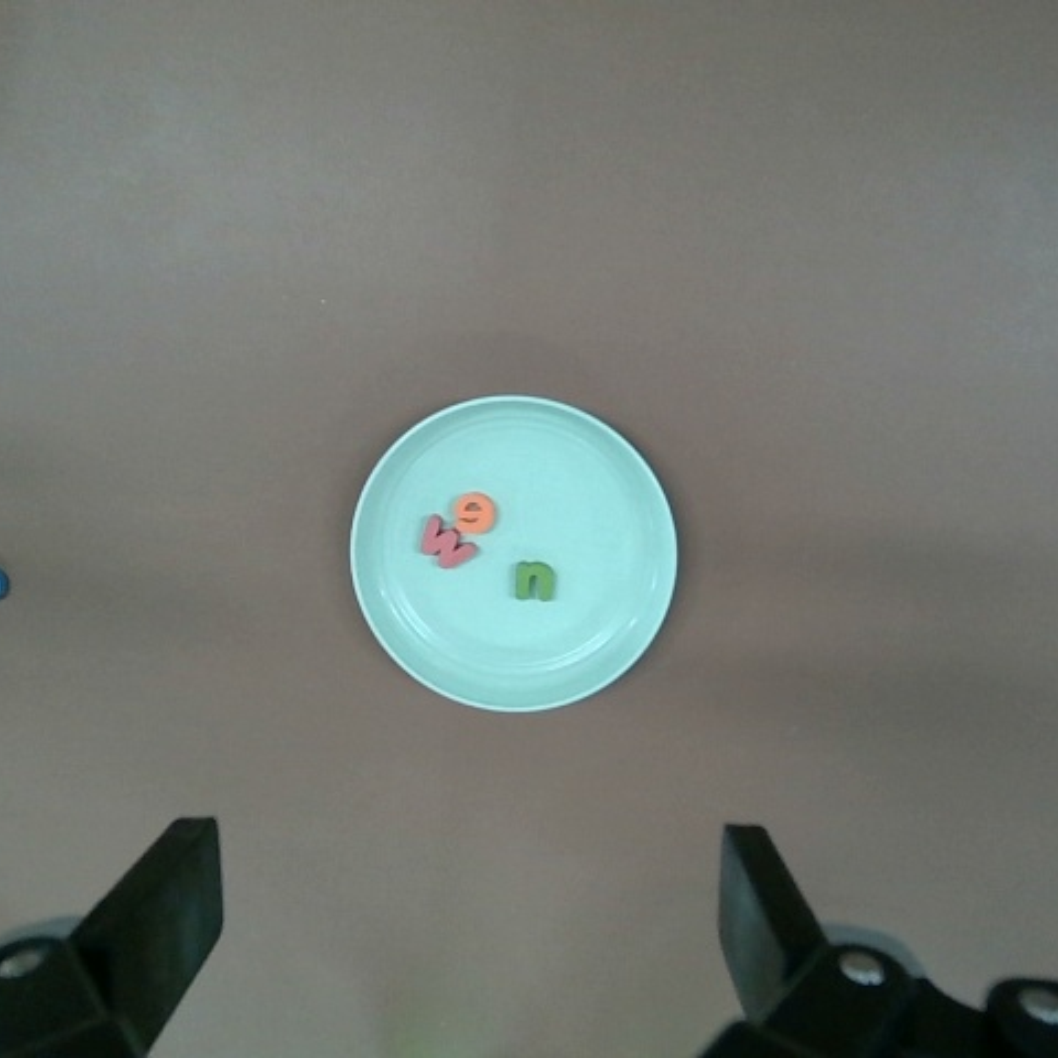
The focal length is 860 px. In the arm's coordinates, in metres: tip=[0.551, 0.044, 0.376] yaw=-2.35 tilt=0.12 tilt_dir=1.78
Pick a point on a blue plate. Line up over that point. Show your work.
Blue plate: at (580, 501)
Where the gripper would land: (549, 502)
Offset right in the image ~ 0.019 m
Offset up in the image ~ 0.001 m
Image right, in the arm's axes = (cos(yaw), sin(yaw)) = (cos(-2.35), sin(-2.35)) = (-0.703, -0.711)
Image up, in the arm's axes = (-sin(yaw), cos(yaw)) = (0.711, -0.703)
Move = offset right * image right + offset up * image up = 0.019 * (-0.703, -0.711) + 0.001 * (0.711, -0.703) = (-0.013, -0.014) m
Goal = tip + move = (0.551, 0.044) + (-0.013, -0.014) = (0.538, 0.030) m
Length of the move = sqrt((-0.013)**2 + (-0.014)**2) = 0.019 m
Lined up to begin with (within 0.02 m)? 0.019 < 0.02, so yes
